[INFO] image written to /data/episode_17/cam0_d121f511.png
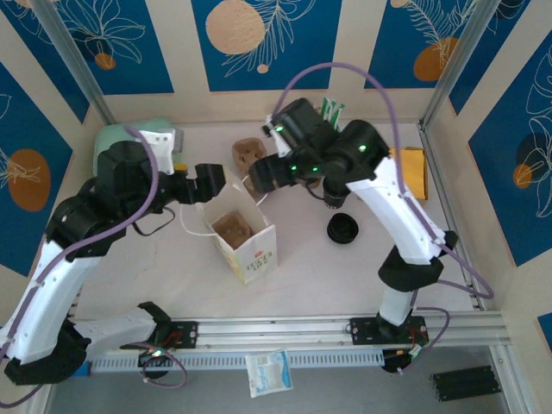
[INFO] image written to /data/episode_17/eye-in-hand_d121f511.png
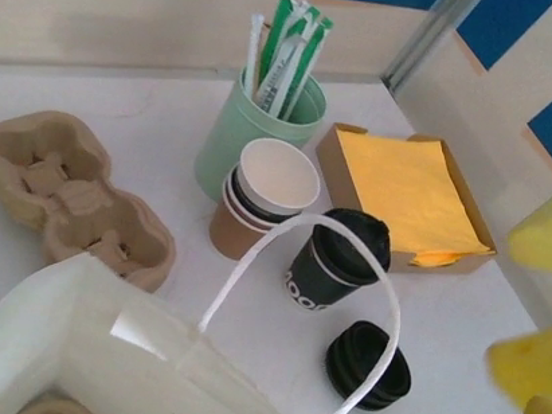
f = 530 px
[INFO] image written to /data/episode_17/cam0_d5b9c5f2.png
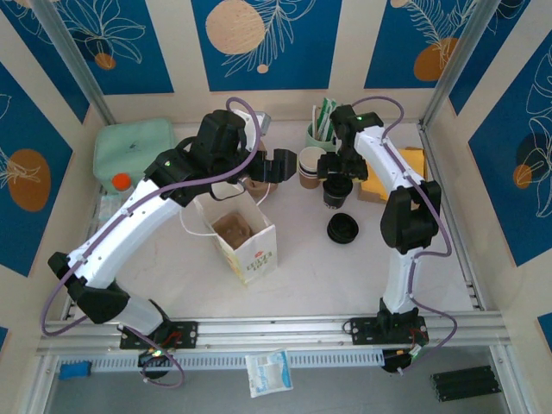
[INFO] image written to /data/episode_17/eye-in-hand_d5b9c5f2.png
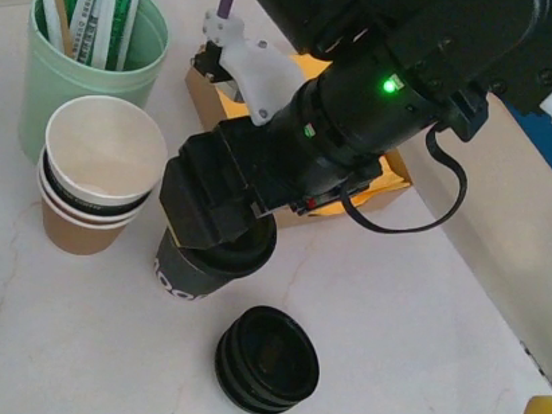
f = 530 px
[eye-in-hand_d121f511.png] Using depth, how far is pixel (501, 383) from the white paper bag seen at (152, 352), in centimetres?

About 19.2 centimetres

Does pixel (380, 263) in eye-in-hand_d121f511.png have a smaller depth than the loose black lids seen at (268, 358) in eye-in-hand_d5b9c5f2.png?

No

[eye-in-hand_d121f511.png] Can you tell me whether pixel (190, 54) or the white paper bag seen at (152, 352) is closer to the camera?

The white paper bag seen at (152, 352)

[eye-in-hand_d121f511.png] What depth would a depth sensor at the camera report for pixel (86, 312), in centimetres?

About 29.5 centimetres

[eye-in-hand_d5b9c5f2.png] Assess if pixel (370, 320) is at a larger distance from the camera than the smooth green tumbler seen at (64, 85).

Yes

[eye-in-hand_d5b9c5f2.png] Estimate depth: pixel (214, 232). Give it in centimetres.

About 32.0 centimetres

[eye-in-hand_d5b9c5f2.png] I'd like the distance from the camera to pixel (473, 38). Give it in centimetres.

About 20.2 centimetres

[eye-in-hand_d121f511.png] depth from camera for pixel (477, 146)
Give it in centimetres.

About 91.1 centimetres

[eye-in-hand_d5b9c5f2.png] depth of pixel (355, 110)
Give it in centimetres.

About 26.1 centimetres

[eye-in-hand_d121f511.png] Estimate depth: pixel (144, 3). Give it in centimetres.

About 67.6 centimetres

